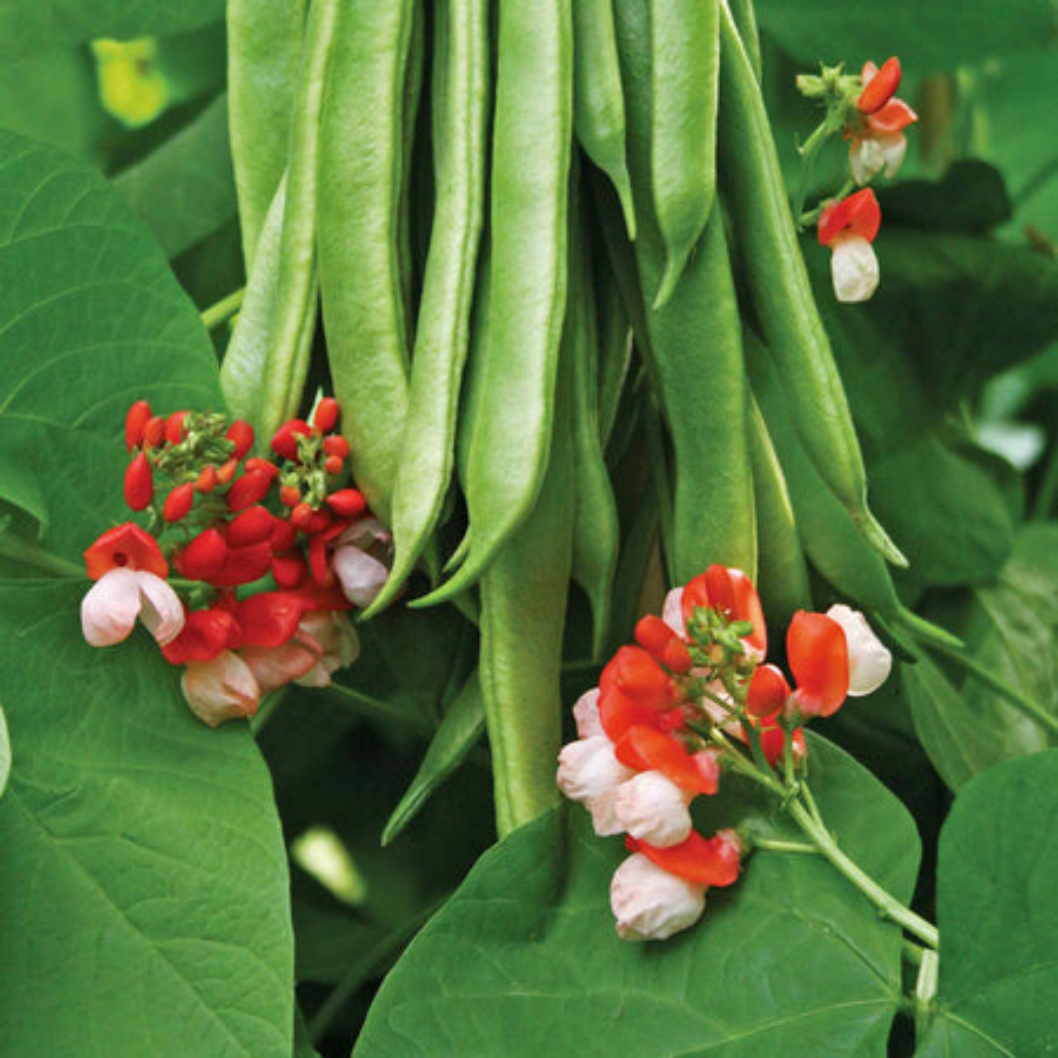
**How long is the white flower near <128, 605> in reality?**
2.4 centimeters

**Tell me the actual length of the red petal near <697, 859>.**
2.6 centimeters

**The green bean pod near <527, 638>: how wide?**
1.9 centimeters

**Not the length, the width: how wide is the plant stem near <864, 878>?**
0.3 centimeters

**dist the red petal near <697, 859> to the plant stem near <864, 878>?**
3.9 centimeters

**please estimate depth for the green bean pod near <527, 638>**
53.1 centimeters

